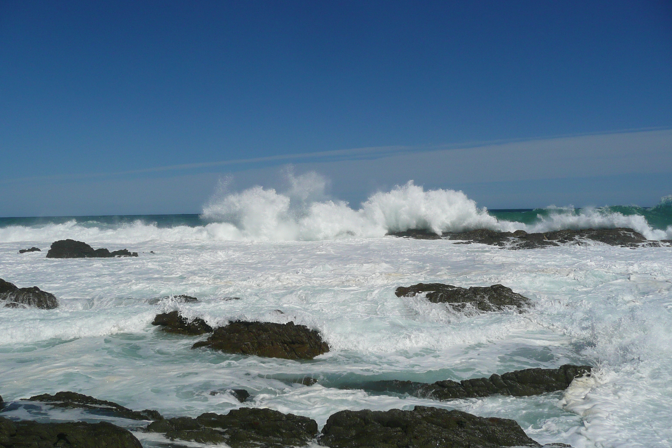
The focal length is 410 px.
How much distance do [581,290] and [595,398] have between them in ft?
17.2

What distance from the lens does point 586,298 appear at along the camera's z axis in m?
8.38

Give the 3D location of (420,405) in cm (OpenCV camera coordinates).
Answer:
(89, 192, 437)

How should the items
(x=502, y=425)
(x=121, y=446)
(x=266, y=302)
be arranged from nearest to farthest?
(x=121, y=446) → (x=502, y=425) → (x=266, y=302)

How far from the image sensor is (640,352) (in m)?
5.73

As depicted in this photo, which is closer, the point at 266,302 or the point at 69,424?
the point at 69,424

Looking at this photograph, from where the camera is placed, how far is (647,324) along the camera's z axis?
6.42 meters

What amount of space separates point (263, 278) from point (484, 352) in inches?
260

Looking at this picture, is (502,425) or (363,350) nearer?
(502,425)

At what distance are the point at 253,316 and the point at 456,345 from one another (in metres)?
3.45

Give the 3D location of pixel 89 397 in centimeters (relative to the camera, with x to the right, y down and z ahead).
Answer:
(-251, 176, 420)

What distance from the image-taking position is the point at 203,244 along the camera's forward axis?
72.5 feet

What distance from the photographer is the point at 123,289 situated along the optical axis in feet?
33.4

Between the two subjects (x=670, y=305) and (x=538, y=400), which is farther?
(x=670, y=305)

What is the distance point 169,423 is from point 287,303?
5.26 meters

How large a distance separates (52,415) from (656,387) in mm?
6345

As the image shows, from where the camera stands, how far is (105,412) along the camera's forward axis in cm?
387

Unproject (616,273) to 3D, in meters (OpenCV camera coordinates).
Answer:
(7.10, 1.26, 10.41)

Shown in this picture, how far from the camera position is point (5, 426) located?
3.05 metres

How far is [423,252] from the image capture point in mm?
16292

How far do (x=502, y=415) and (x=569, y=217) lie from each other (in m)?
26.0

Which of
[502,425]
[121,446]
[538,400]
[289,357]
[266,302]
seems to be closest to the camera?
[121,446]

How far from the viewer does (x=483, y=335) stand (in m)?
6.87
